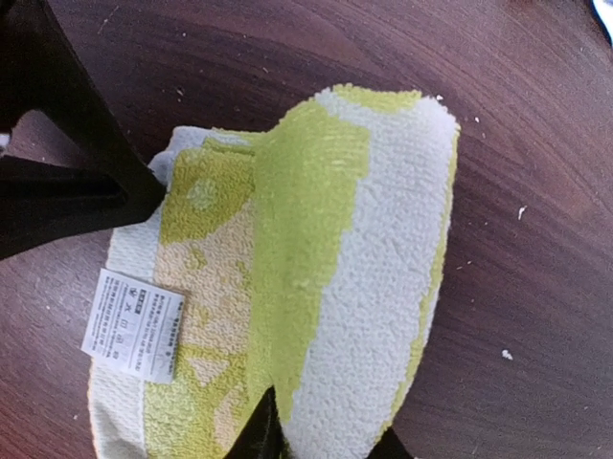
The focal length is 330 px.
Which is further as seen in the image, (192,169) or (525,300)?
(525,300)

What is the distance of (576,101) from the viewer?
0.488ft

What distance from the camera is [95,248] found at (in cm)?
10.7

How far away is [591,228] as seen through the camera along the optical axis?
0.142m

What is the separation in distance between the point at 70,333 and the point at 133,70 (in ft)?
0.372

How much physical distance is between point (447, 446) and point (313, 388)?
0.375 ft

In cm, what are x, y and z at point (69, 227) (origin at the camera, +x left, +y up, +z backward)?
(6.9, 0.0, -7.5)

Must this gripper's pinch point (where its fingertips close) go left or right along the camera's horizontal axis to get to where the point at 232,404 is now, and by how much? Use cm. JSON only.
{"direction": "left", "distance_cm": 2.7}

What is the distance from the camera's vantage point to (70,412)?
0.098m

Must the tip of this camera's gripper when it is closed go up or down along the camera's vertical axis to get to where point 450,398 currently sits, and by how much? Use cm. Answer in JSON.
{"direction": "down", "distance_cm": 2.1}

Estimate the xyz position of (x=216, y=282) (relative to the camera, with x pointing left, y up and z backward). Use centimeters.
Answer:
(3.0, -1.7, -9.8)

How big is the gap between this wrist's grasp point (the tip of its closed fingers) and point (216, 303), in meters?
0.044

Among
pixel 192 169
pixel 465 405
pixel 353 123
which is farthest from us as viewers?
pixel 465 405

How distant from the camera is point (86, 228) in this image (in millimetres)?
81

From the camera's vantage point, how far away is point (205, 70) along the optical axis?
0.118 metres

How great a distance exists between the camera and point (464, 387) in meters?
0.123

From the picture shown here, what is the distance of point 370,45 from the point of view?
12.9 cm

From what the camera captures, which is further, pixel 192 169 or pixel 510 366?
pixel 510 366

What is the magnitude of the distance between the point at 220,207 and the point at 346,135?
0.055m

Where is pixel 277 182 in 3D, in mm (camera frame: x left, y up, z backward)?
(9, 12, -85)

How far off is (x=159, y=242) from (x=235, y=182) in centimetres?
3.2

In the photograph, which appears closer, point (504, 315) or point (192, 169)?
point (192, 169)

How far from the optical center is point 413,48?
5.21 inches

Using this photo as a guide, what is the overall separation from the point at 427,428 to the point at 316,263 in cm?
11.3

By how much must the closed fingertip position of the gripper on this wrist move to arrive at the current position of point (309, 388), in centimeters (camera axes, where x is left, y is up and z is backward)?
(0.2, 2.3, 3.4)

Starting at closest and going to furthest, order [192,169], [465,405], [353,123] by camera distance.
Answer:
[353,123] → [192,169] → [465,405]
